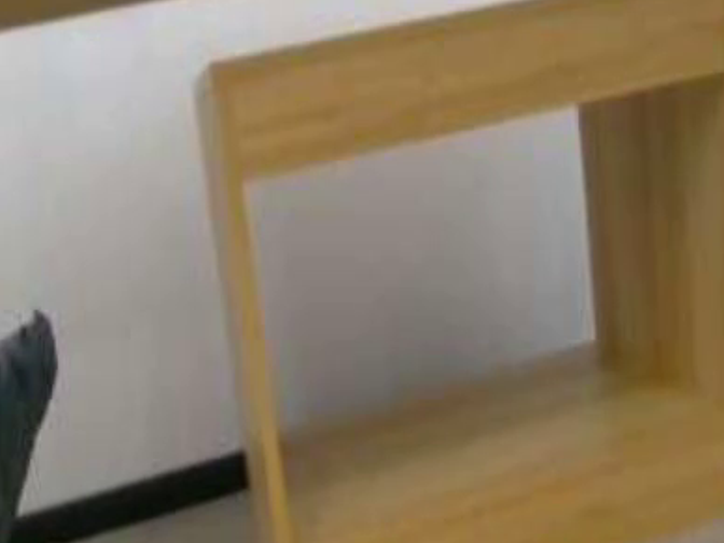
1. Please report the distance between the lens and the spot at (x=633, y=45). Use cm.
99.4 cm
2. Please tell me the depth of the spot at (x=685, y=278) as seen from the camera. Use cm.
113.8 cm
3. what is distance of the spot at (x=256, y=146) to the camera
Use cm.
91.1 cm
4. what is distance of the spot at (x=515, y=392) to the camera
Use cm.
126.7 cm
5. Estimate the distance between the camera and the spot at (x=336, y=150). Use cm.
92.7 cm
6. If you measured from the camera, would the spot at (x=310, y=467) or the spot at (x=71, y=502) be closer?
the spot at (x=310, y=467)
